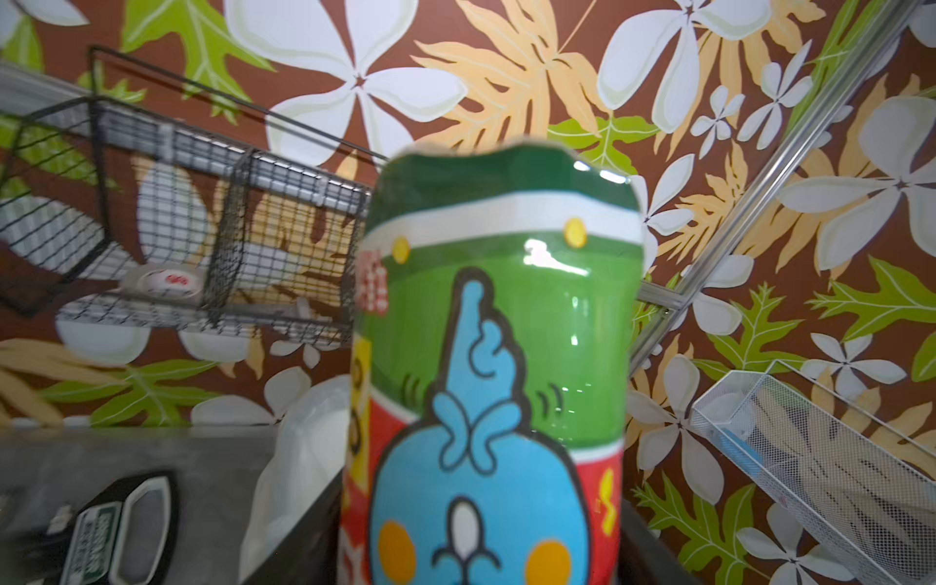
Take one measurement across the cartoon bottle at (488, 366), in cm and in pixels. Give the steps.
Real size ≈ 5.2 cm
Endpoints: (352, 358), (626, 375)
Size in pixels = √((626 - 352)² + (375 - 358)²) = 275 px
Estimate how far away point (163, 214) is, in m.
0.349
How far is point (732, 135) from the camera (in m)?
0.548
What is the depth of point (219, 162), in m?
0.313
